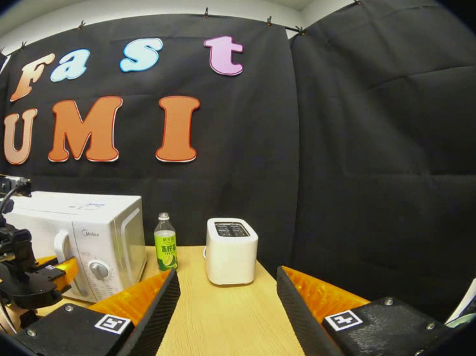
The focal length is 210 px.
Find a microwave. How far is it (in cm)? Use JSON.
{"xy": [93, 233], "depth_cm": 30.4}
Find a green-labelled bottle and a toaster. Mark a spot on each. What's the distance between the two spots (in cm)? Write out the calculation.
Green-labelled bottle: pixel (163, 249), depth: about 52.8 cm
Toaster: pixel (230, 251), depth: about 46.5 cm
Offset in the image plane: about 18.8 cm
Depth offset = 52.8 - 46.5 = 6.3 cm
Distance = sqrt(offset in the image plane^2 + depth offset^2) = sqrt(18.8^2 + 6.3^2) = 19.8 cm
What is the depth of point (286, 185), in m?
0.900
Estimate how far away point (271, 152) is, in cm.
88.5
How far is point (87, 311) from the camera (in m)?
0.066
